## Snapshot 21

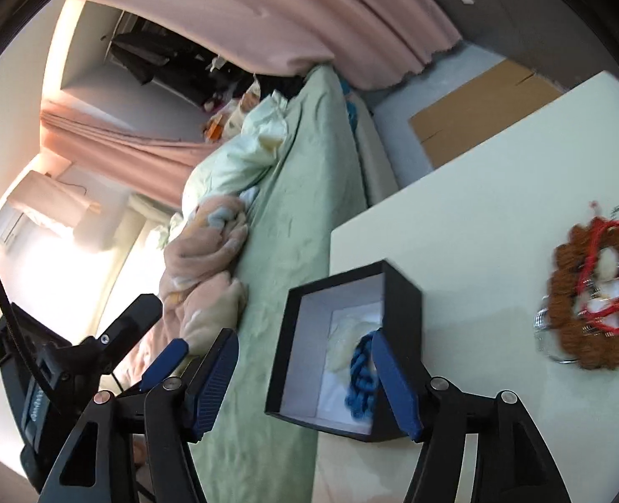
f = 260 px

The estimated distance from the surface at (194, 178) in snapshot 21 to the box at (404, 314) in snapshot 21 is 169.2 centimeters.
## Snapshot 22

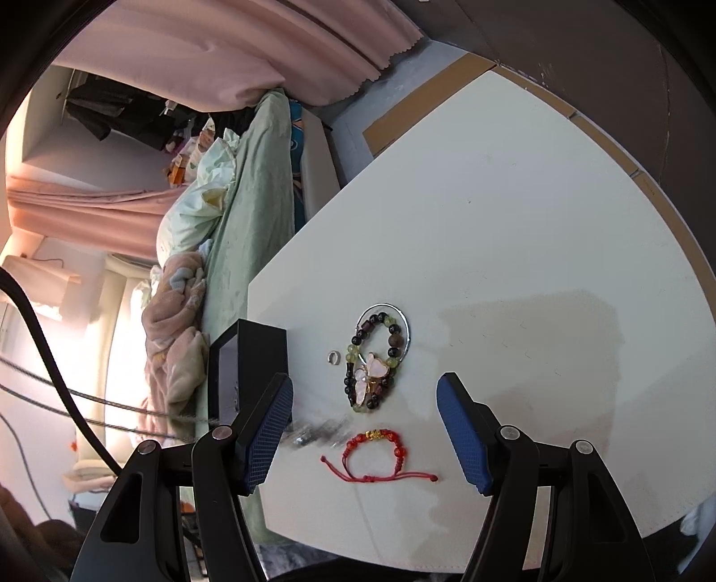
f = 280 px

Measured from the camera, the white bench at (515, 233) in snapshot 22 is 14.2 centimeters away.
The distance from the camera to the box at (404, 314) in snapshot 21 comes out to 15.7 centimeters.
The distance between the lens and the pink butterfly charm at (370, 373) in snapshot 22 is 19.8 centimeters.
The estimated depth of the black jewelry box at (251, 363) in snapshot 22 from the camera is 25.0 centimeters.
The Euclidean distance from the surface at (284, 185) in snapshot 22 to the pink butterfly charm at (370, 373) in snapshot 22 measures 62.7 centimeters.
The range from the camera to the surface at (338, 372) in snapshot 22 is 22.6 centimeters.
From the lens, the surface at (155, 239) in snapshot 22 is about 169.6 centimeters away.
